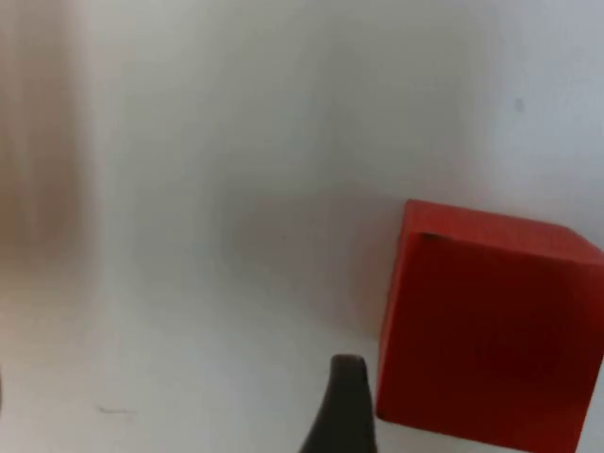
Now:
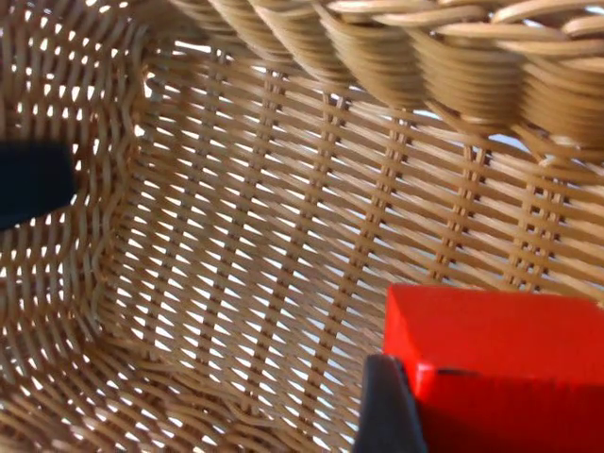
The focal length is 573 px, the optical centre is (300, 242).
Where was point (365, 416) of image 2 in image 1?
on the gripper
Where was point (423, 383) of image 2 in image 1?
moved
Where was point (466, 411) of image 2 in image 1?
moved
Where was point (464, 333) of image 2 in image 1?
moved
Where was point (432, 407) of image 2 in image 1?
moved
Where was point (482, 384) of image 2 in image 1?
moved
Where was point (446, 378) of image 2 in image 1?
moved
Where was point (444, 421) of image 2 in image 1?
moved
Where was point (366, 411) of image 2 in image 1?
on the gripper
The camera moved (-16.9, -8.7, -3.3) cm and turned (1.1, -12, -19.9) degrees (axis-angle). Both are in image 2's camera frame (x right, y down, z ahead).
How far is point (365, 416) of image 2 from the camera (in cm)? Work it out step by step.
Same point in image 1: it moves with the camera, so can't triangulate
Estimated depth ≈ 9.2 cm
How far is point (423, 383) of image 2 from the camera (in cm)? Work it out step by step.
Same point in image 1: it moved, so can't triangulate
Estimated depth ≈ 10.0 cm
